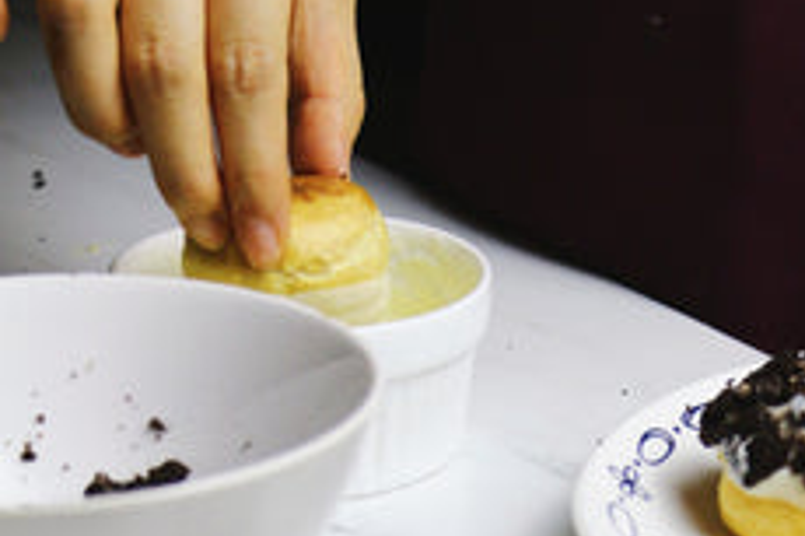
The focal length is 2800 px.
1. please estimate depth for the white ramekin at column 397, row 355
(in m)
0.596
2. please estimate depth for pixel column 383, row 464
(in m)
0.609
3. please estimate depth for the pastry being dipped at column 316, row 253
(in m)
0.596
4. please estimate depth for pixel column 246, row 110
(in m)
0.592
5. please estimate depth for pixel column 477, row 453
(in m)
0.633
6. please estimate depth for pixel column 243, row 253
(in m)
0.594
